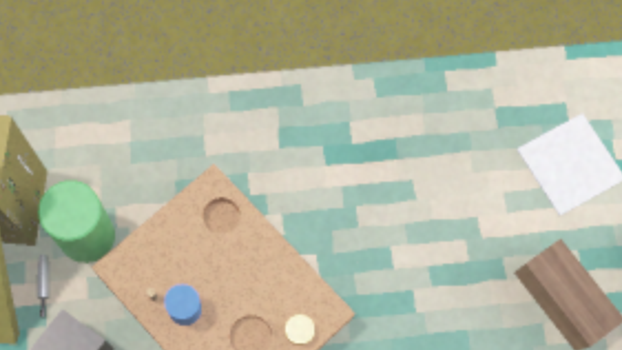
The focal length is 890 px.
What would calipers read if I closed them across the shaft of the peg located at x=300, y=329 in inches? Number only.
0.8
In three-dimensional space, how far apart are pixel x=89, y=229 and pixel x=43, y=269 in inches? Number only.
2.9
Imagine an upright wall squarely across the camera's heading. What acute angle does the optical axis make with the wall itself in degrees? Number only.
19
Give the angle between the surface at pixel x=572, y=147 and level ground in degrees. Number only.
0
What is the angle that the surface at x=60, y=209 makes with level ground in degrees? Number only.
0
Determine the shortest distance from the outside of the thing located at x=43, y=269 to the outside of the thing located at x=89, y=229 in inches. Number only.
0.4
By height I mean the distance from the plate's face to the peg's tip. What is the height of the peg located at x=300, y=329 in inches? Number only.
0.4
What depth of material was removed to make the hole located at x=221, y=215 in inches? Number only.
0.4
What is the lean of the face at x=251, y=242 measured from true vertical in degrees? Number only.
90
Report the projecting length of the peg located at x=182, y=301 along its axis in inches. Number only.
1.2
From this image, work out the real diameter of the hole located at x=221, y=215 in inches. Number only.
1.0
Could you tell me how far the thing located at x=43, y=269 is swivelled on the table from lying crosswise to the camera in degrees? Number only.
87
